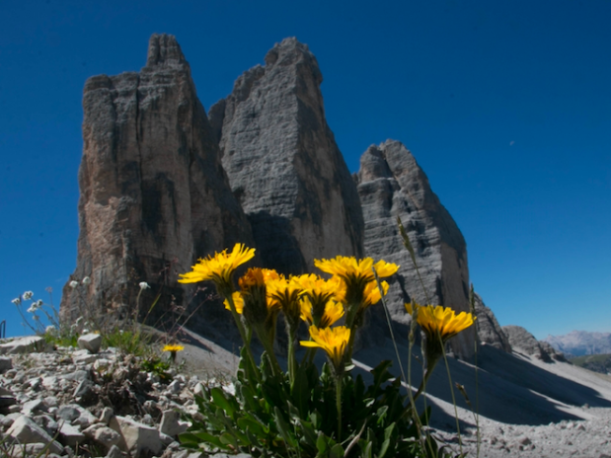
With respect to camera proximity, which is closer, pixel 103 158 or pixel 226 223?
pixel 103 158

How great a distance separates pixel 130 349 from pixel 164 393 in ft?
2.44

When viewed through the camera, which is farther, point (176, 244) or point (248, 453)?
point (176, 244)

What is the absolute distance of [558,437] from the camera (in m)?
10.1

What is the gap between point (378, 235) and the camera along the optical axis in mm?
37744

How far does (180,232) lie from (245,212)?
6.83 m

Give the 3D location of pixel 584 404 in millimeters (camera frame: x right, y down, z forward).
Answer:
(18323, 11493, 28464)

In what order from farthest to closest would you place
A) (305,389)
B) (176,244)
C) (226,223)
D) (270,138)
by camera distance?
(270,138)
(226,223)
(176,244)
(305,389)

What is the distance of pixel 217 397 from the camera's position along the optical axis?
229cm

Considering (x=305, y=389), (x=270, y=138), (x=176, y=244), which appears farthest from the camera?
(x=270, y=138)

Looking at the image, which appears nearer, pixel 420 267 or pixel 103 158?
pixel 103 158

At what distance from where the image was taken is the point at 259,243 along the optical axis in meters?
21.1

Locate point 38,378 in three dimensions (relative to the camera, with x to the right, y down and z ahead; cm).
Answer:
(-207, 116, 357)

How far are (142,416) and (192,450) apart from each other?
3.95ft

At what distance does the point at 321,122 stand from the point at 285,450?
2563cm

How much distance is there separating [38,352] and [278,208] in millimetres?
17492

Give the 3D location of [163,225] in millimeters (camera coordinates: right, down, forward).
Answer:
(-4657, -114, 14929)

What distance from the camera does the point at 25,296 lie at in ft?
15.9

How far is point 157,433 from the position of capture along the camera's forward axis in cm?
294

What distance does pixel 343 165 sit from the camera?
2891 cm

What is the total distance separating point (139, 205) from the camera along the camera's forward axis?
14664 mm

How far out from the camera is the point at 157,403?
12.0 ft

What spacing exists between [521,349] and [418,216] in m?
28.2
